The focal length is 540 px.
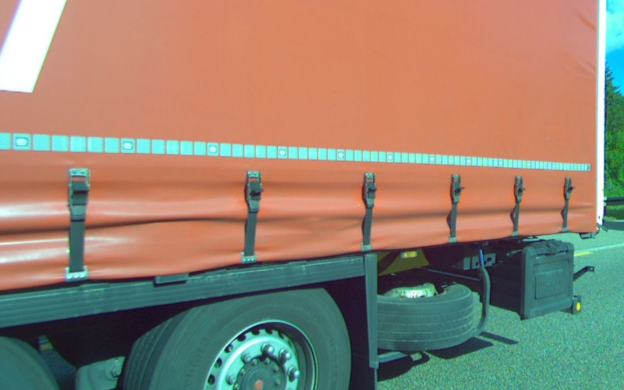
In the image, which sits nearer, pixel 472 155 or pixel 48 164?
pixel 48 164

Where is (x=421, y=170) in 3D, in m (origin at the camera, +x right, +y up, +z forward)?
(0.71, 0.15, 3.40)

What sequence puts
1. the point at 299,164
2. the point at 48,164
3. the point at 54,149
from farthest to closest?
the point at 299,164 → the point at 48,164 → the point at 54,149

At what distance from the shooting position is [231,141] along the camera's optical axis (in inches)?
89.4

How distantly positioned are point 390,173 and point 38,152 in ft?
6.38

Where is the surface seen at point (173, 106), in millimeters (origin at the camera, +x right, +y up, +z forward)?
(-638, 400, 2570)

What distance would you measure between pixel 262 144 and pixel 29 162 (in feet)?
2.93

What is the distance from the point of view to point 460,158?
2989 millimetres

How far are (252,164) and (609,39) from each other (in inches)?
128

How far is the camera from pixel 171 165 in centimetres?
255

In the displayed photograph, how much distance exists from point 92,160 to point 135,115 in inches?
11.0

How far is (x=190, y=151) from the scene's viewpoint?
2154 mm

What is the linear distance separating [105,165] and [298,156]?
82 centimetres

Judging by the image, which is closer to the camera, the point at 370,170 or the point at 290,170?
the point at 290,170

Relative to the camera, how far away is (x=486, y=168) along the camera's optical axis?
3604 mm

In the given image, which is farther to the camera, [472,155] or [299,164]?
[472,155]

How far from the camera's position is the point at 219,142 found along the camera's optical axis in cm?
223

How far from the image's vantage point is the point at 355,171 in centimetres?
314

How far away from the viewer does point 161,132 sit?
8.21 ft

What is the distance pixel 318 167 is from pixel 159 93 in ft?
2.97

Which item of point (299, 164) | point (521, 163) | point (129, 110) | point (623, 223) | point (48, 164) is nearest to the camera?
point (48, 164)

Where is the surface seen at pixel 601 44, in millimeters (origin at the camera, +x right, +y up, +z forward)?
(2315, 1160, 4008)

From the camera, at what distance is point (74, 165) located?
234 centimetres
